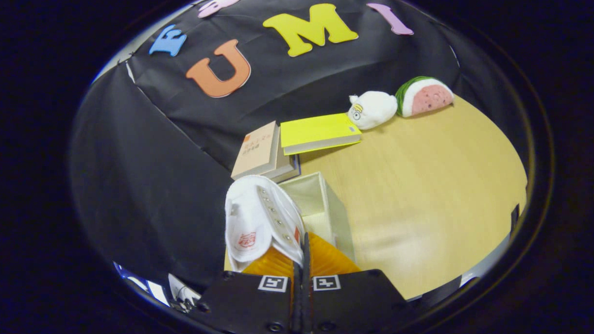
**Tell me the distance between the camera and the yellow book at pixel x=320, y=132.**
about 0.497 metres

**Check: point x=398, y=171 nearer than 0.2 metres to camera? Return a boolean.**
false

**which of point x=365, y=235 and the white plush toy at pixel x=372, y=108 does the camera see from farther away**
the white plush toy at pixel x=372, y=108

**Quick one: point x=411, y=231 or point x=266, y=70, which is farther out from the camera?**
point x=266, y=70

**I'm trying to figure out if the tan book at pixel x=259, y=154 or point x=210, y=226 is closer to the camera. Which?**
the tan book at pixel x=259, y=154

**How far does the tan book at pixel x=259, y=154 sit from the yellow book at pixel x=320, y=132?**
about 0.214 metres

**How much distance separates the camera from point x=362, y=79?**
about 0.597 metres

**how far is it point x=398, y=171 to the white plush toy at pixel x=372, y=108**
about 0.253 metres

